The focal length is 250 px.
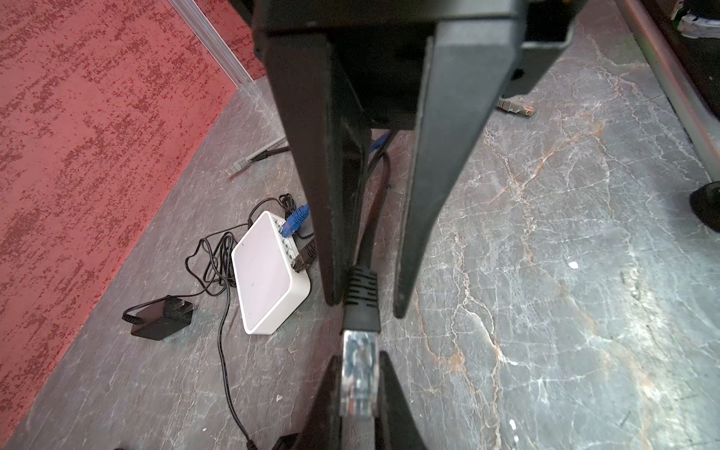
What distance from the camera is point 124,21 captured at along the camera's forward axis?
1.602 ft

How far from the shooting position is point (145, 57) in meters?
0.52

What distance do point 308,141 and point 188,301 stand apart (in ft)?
1.11

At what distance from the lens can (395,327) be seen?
0.20 metres

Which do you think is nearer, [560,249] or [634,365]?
[634,365]

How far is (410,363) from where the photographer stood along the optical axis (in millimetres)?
182

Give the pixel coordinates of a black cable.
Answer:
[380, 195]

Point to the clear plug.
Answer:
(358,381)

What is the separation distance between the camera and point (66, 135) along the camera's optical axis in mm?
413

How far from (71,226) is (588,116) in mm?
701

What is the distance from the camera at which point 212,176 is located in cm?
47.0

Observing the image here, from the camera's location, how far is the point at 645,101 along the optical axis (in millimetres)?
203

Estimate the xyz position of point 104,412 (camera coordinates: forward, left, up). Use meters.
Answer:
(0.288, 0.288, -0.201)

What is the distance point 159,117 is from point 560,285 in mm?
706

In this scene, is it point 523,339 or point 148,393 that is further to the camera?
point 148,393

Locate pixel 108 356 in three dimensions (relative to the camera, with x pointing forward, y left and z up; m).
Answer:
(0.336, 0.331, -0.166)

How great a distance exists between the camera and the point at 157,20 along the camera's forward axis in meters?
0.54

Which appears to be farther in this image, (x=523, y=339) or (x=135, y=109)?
(x=135, y=109)

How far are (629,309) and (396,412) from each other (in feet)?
0.56
